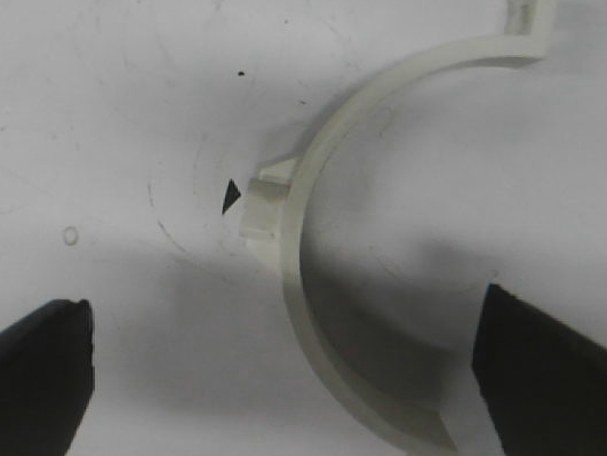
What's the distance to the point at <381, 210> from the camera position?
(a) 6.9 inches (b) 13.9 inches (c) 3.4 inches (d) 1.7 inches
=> a
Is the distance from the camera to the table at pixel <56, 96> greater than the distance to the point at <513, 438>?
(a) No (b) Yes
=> b
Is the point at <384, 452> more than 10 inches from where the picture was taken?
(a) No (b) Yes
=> a
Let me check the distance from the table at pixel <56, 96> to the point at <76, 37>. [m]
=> 0.019 meters
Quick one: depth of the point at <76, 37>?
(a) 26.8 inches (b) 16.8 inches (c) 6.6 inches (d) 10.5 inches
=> c
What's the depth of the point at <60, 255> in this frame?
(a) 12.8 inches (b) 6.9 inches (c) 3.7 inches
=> b
